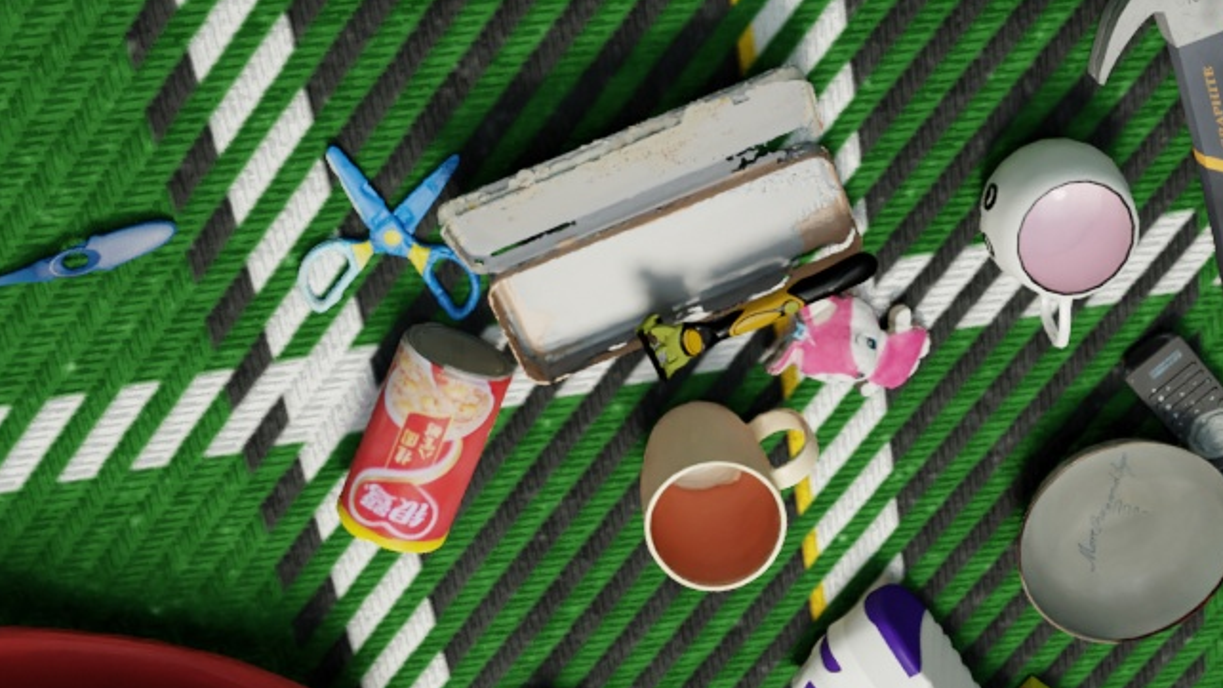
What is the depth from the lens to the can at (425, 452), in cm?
101.7
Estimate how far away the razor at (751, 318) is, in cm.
101.2
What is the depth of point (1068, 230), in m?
0.996
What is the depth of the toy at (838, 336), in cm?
105.6
